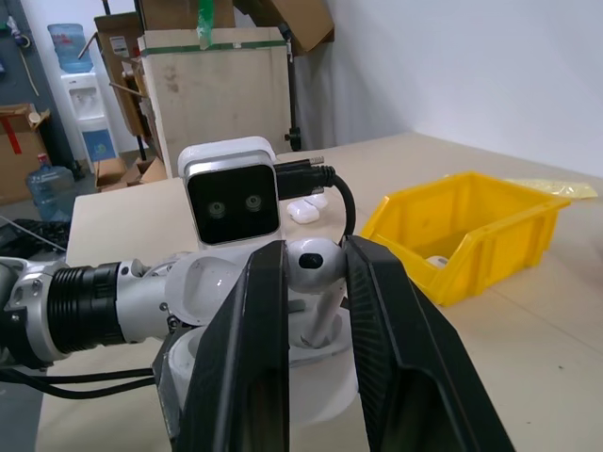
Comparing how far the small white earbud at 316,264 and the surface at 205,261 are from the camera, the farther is the surface at 205,261.
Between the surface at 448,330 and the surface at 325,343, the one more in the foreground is the surface at 448,330.
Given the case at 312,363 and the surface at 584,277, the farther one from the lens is the surface at 584,277.
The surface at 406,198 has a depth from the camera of 42.2 cm.
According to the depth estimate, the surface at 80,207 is 66.1 cm from the camera.
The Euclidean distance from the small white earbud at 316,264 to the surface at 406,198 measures 35.0 cm.
